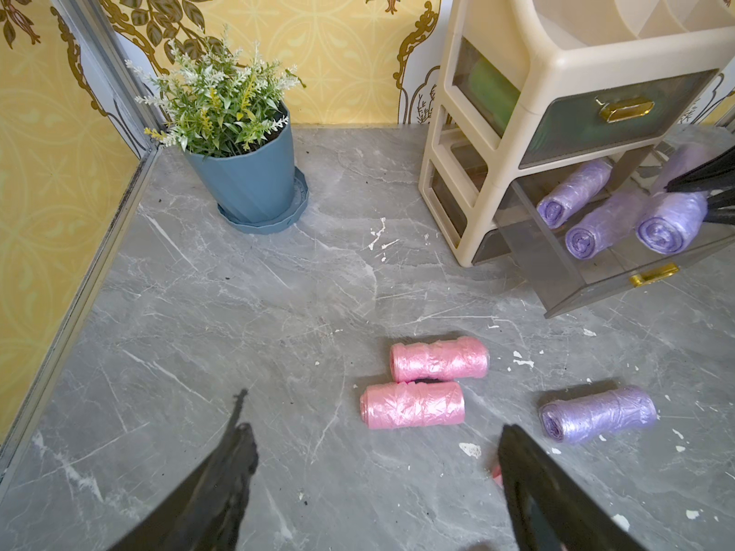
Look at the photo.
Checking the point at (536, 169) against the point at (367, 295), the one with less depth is the point at (536, 169).
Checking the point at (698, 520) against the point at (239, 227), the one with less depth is the point at (698, 520).
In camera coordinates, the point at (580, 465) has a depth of 30.5 cm.
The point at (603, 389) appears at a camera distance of 34.2 cm.
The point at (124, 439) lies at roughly 31.2 cm from the camera.
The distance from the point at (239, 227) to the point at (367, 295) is 20.1 cm.
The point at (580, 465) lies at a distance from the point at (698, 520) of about 10.3 cm.
